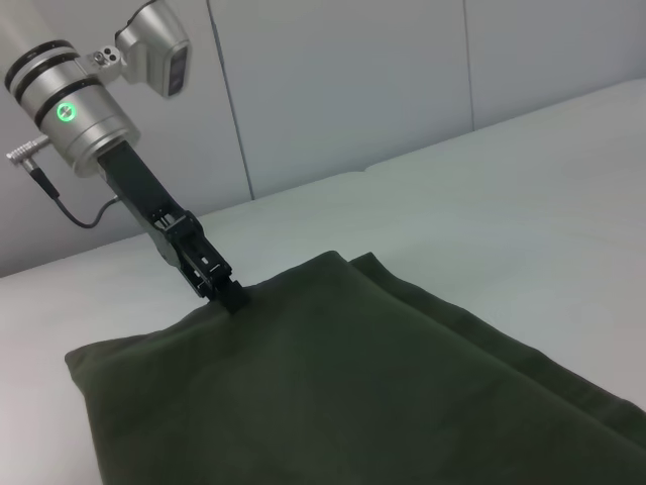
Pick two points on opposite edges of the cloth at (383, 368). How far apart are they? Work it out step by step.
Physical size ≈ 34.9 cm
Opposite edges: (70, 368), (562, 368)
Size in the image = 562 - 70 = 492 px
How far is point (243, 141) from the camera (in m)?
0.815
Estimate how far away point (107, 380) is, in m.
0.427
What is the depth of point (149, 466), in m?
0.342
